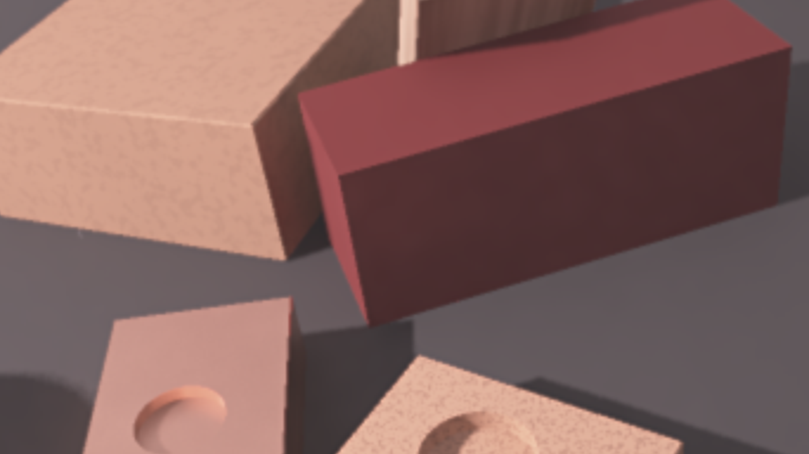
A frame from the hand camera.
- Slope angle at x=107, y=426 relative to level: 0 deg
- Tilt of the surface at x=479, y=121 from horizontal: 1 deg
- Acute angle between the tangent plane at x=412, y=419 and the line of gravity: 90 deg
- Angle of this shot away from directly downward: 54 deg
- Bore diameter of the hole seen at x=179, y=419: 0.02 m
